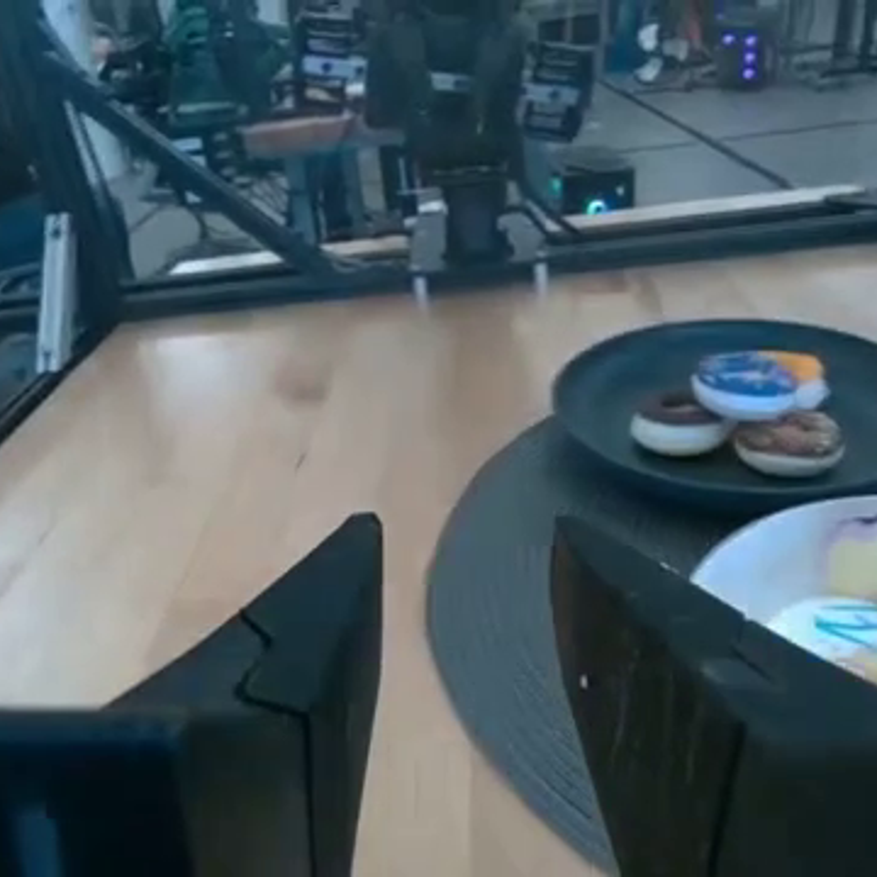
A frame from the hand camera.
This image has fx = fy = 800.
Along the camera's viewing axis, the small donuts at 761,412 is thirty-eight centimetres out.
The real-world width of the small donuts at 761,412 is close to five centimetres.
